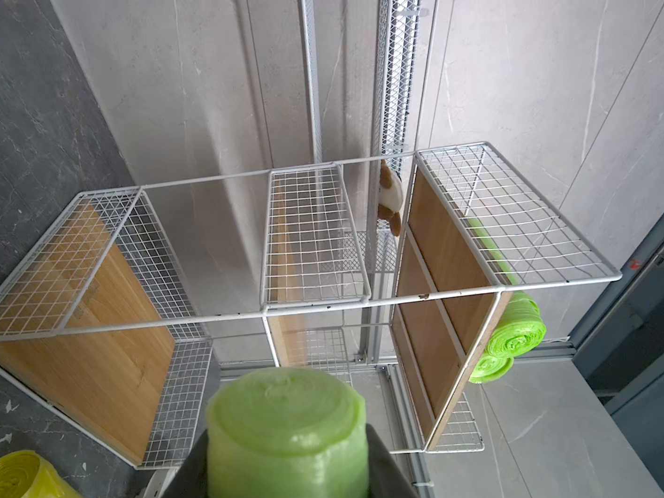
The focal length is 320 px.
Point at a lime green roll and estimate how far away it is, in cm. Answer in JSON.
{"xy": [287, 439], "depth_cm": 6.6}
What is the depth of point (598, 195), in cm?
55.4
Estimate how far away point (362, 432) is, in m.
0.07
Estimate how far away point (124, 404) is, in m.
0.42
